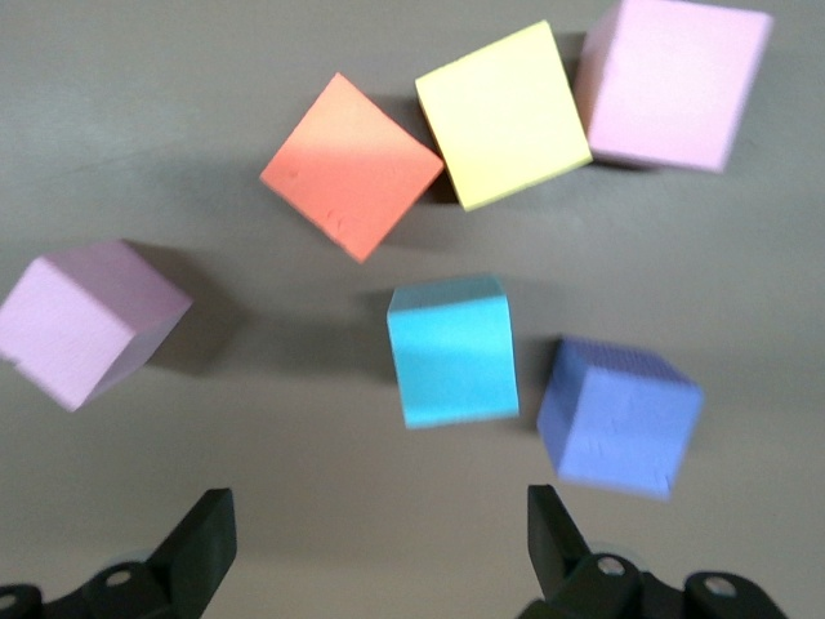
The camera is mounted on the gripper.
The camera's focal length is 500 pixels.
1. To make the blue block seen at (451, 332) bump the pink block seen at (87, 315) by a sideways shove, should the shove go leftward or rightward, as the camera sees it?
leftward
2. Would shifting the pink block seen at (87, 315) to the left, in the camera's view, reduce its clearance from the orange block seen at (348, 168)?
no
3. Starting your eye at the orange block seen at (348, 168) in the image and moving it to the yellow block seen at (499, 108), does your gaze move left or right?
right
